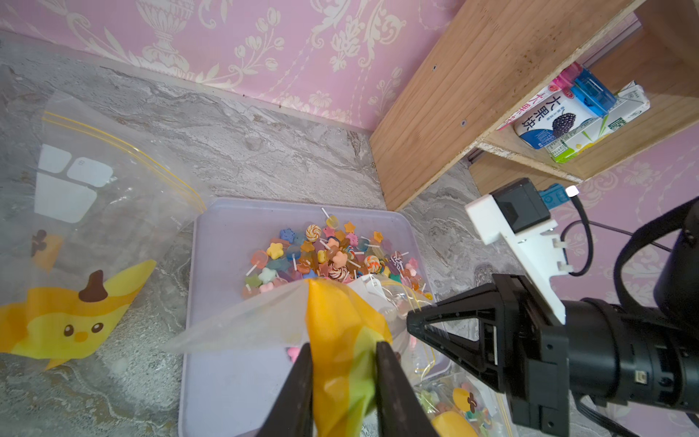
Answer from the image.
the empty bag at (75,227) z-depth (centimetres): 19.8
point (533,229) distance from lens (centimetres): 16.6
point (480,98) camera distance (centimetres): 34.9
closer one (point (253,155), point (465,236)): point (253,155)
point (540,242) depth (centimetres): 17.6
point (481,258) camera distance (centimetres): 59.3
the empty bag at (75,227) ↔ point (480,98) distance (centimetres): 46.7
true distance point (481,258) to point (533,229) (centimetres): 47.9
